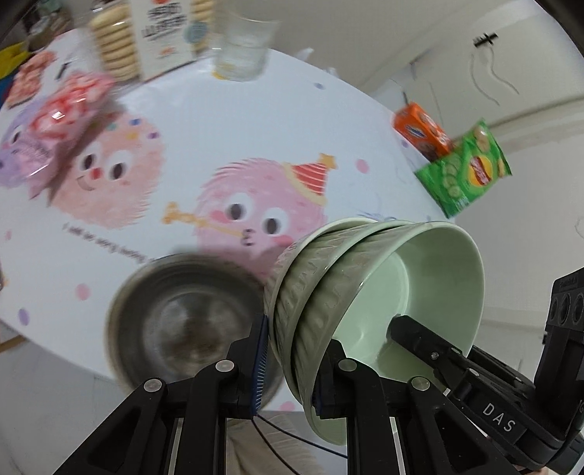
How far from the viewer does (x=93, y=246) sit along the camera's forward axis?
206mm

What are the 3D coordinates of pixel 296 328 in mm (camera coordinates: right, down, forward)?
(2, 35, 89)

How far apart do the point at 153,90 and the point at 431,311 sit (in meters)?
0.399

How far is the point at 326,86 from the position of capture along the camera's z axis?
351mm

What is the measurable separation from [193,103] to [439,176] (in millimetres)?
416

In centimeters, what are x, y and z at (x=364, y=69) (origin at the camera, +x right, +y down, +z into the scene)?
(31.5, -73.7, 82.3)

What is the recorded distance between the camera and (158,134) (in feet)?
0.811

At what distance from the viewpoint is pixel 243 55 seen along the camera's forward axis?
0.825 ft

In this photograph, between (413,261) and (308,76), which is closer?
(413,261)

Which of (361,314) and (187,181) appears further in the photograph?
(187,181)

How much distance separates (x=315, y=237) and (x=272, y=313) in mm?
46

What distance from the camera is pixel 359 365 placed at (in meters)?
0.074

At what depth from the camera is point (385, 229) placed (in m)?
0.100

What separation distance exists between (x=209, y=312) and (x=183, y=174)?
0.534 ft

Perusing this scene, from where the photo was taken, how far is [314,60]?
841 millimetres

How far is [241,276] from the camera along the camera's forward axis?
8.41 inches

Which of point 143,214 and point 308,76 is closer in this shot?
point 143,214
